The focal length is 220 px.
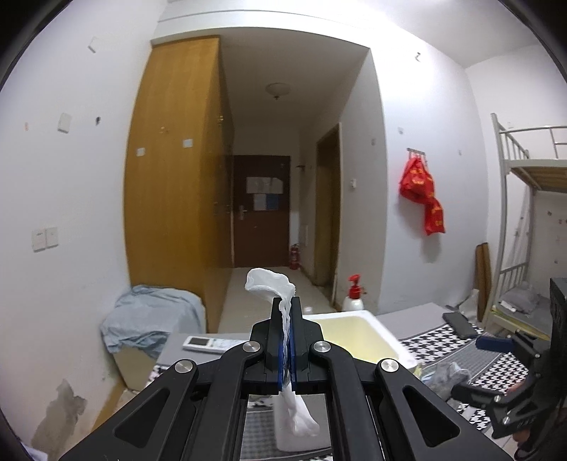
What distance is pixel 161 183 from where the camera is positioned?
1.234 metres

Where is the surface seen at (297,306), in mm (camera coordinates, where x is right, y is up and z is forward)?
(6, -29, 105)

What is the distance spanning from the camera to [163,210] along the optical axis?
1.270 metres

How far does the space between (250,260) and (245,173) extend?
1599 millimetres

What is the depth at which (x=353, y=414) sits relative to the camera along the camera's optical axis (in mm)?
43

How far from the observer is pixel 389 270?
1.496 m

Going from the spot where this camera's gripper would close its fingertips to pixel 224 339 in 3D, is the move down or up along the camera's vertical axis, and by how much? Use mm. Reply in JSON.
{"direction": "down", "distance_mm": 206}

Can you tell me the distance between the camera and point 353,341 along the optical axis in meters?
0.351

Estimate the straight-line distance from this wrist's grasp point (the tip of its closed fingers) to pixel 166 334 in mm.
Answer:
1056

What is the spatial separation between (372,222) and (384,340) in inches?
59.06

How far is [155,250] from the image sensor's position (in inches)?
51.32

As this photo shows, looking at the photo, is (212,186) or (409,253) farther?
(212,186)

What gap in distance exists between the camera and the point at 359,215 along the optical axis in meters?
1.836

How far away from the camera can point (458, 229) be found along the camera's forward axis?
158.4 cm

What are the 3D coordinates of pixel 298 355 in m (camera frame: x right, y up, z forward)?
(0.005, -0.039, 0.072)

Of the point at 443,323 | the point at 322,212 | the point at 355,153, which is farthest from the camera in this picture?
the point at 322,212

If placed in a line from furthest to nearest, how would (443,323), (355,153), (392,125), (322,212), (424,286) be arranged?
1. (322,212)
2. (355,153)
3. (424,286)
4. (392,125)
5. (443,323)

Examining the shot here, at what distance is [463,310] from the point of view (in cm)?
151.8

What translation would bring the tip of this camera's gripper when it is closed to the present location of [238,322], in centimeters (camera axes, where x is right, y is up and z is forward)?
(-46.1, -71.7, 191.6)

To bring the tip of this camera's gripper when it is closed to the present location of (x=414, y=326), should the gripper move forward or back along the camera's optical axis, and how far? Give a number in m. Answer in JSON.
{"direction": "forward", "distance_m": 0.432}

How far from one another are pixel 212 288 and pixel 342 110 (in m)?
2.197

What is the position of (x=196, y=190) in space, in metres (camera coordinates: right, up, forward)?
(-0.572, 0.360, 1.290)

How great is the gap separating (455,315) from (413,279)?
3.611 feet

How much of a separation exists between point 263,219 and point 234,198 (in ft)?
2.098

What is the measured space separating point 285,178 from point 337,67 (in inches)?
93.87

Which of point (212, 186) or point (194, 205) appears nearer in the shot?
point (194, 205)
